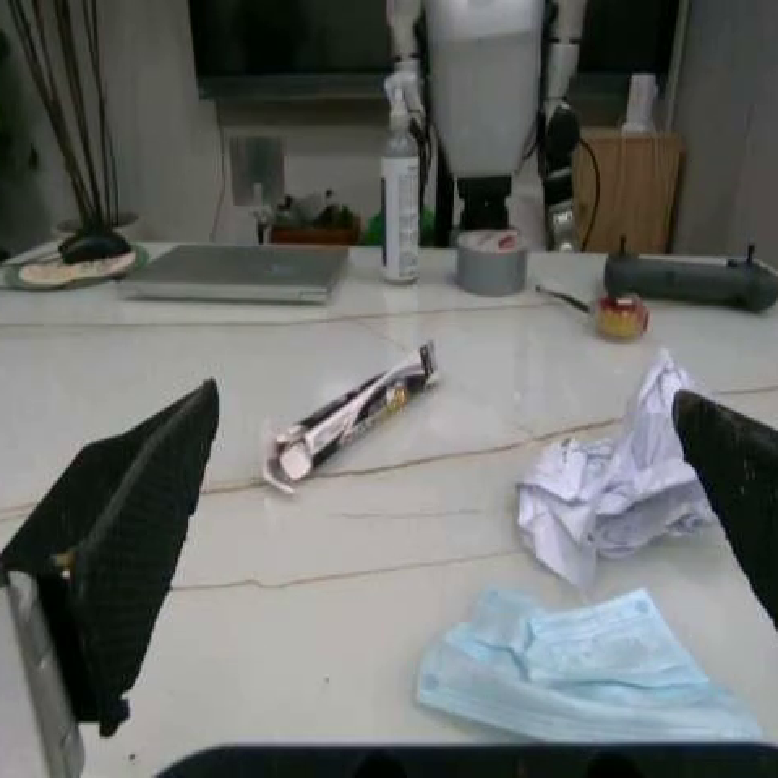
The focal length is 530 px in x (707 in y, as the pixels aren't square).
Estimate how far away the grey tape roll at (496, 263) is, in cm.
73.3
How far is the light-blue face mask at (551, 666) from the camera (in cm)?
28.8
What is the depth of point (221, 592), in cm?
33.0
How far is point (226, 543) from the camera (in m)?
0.365
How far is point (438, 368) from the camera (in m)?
0.535
